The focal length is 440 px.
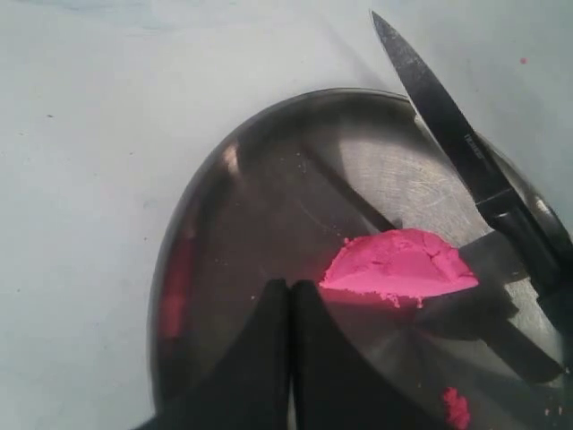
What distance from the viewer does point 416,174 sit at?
266 mm

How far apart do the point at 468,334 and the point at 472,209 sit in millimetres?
76

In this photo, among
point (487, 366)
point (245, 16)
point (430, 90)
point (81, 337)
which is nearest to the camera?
point (81, 337)

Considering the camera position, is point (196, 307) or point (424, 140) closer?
point (196, 307)

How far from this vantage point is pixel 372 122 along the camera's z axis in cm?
26.1

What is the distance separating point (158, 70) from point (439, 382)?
0.693 ft

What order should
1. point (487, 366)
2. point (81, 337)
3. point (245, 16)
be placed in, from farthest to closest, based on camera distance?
point (245, 16) > point (487, 366) > point (81, 337)

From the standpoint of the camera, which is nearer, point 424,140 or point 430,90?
point 430,90

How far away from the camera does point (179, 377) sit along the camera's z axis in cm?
17.3

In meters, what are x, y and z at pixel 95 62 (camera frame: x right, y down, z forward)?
(-0.092, -0.065, 0.217)

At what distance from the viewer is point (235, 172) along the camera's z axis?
8.55 inches

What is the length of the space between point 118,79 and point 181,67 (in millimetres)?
33

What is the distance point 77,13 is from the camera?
225mm

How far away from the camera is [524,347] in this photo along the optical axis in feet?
0.811

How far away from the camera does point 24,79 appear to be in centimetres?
20.0

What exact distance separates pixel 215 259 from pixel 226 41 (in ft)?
0.421

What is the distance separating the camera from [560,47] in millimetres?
395

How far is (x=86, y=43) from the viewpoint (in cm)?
21.9

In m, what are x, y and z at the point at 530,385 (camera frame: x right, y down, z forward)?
(0.132, 0.102, 0.239)

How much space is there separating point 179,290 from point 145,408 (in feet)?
0.147

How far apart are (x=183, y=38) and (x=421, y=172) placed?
15.8 cm

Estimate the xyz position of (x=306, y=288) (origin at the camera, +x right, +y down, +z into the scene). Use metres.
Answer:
(0.005, 0.023, 0.109)
